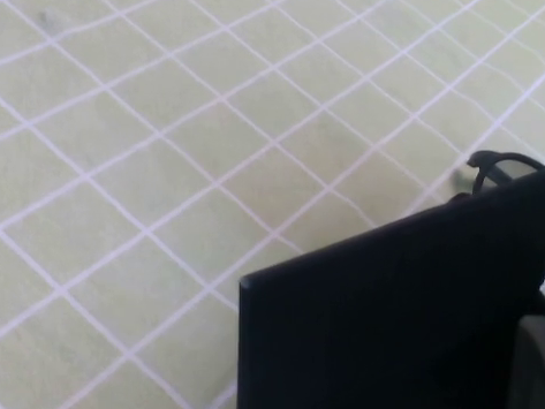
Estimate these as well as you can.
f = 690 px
how far away is the case lid located at (401,328) from the camera in this shot
A) 6.9 centimeters B) 25.8 centimeters C) 13.3 centimeters
Answer: B) 25.8 centimeters
Compare the depth of point (447,332) and point (368,302); which is closer to the camera?
A) point (447,332) B) point (368,302)
Answer: B) point (368,302)
distance from camera to point (466,315)?
A) 19.7 centimeters B) 28.6 centimeters
Answer: B) 28.6 centimeters
